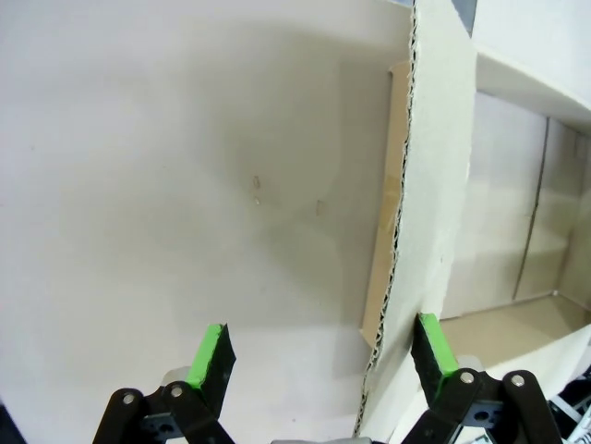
Question: Please tell me the depth of the spot at pixel (309, 20) as seen from the camera.
Answer: 23.2 cm

Question: Can you see whether the spot at pixel (176, 12) or the spot at pixel (348, 80) is farther from the camera?
Answer: the spot at pixel (348, 80)

Question: Say the depth of the spot at pixel (23, 346).
Answer: 24.8 cm

Question: What is the depth value of the spot at pixel (303, 59)?
Answer: 24.1 cm

Question: checking depth order, the spot at pixel (299, 376) or the spot at pixel (172, 266) nearer the camera?
Answer: the spot at pixel (172, 266)

